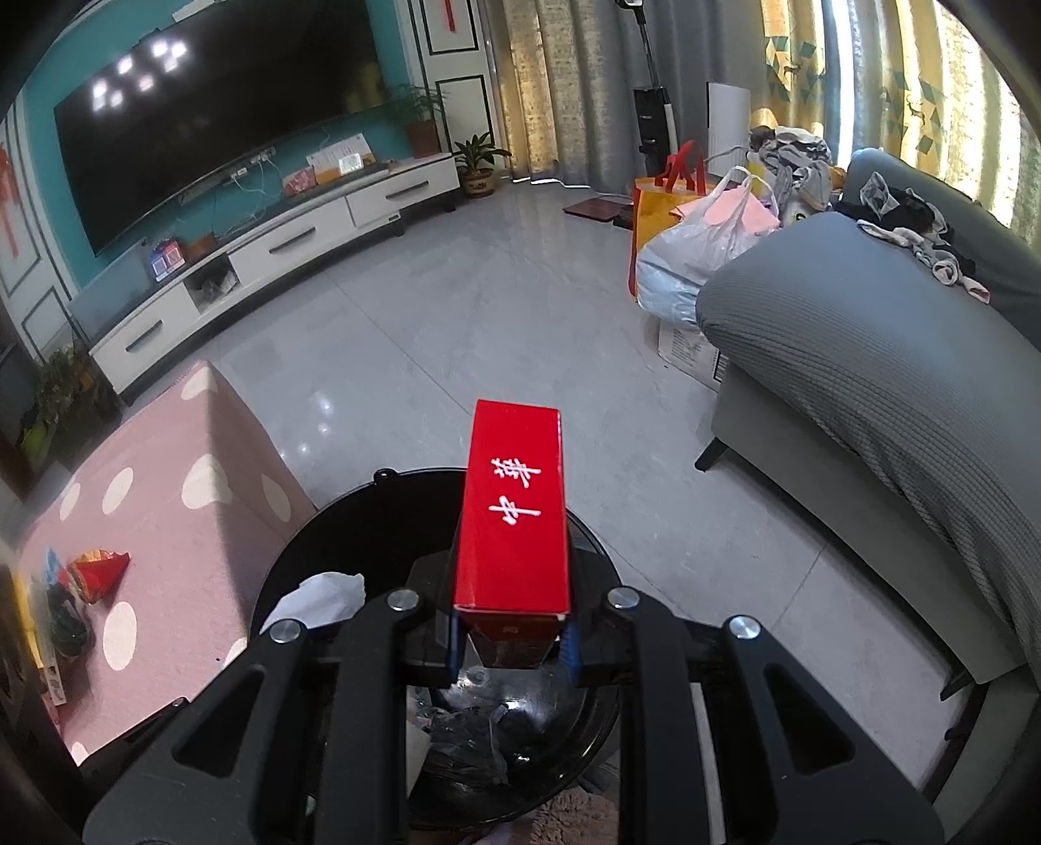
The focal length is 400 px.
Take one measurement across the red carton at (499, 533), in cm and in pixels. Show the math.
Actual size ≈ 2.4 cm
Edge pixels: (460, 531), (567, 538)
Apparent size = √((567 − 460)² + (538 − 531)²) = 107 px
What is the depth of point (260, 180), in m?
1.400
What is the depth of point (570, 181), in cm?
201.9
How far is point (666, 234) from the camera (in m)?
0.698
